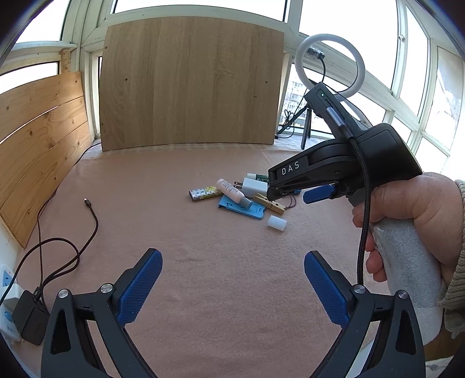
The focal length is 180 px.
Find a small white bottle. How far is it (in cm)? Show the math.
Position in the image: (221, 184)
Opposite edges: (217, 181), (250, 206)
Size in the image = sqrt((250 - 217)^2 + (206 - 181)^2) = 41 px
True size ≈ 7.3 cm
Depth = focal length * true size / size in the image = 180 * 7.3 / 41 = 32.0 cm
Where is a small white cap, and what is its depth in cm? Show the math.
Position in the image: (275, 222)
Opposite edges: (269, 219), (285, 226)
Size in the image = sqrt((285 - 269)^2 + (226 - 219)^2) = 17 px
True size ≈ 2.9 cm
Depth = focal length * true size / size in the image = 180 * 2.9 / 17 = 30.7 cm
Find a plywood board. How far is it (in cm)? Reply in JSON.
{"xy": [178, 79], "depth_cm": 39.7}
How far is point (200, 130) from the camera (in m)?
0.49
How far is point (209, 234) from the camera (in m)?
0.26
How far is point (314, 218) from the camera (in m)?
0.31
